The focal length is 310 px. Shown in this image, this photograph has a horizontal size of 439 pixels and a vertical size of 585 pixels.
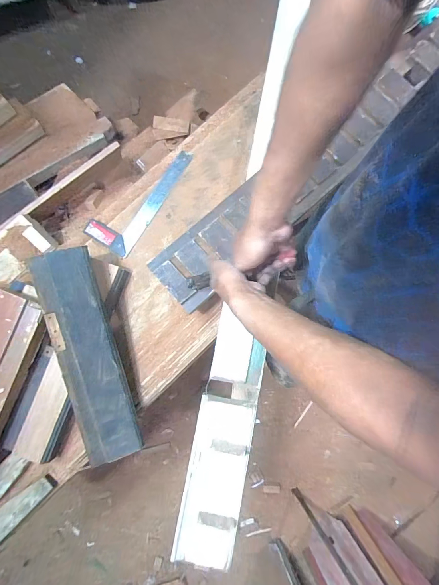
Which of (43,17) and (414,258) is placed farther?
(43,17)

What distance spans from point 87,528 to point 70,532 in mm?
64

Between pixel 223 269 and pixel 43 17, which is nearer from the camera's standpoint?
pixel 223 269

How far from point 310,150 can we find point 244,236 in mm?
129

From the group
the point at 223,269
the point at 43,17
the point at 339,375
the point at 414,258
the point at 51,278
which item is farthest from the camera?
the point at 43,17

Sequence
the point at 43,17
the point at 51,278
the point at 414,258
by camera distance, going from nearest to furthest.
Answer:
1. the point at 414,258
2. the point at 51,278
3. the point at 43,17

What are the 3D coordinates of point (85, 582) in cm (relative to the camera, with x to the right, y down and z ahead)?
(-51.9, 112.0, 120.5)

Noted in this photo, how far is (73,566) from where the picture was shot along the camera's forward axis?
3.996ft

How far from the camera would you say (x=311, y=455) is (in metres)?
1.242

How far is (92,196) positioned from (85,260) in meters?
0.348

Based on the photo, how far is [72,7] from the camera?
67.34 inches

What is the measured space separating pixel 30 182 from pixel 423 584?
1639mm

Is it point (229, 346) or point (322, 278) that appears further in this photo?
point (229, 346)

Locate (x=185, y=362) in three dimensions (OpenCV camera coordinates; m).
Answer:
(-0.078, 0.159, 0.704)

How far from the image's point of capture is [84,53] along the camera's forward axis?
1.701 m

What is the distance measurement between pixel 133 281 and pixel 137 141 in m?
0.492

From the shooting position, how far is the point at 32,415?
657 mm

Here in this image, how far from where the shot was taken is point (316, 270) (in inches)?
15.87

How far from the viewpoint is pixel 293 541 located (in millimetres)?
1183

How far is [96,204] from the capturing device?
2.808 ft

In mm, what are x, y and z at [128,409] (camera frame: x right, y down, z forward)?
(-190, 245, 650)

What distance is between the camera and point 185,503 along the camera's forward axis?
0.617 meters

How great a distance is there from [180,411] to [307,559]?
0.716 metres
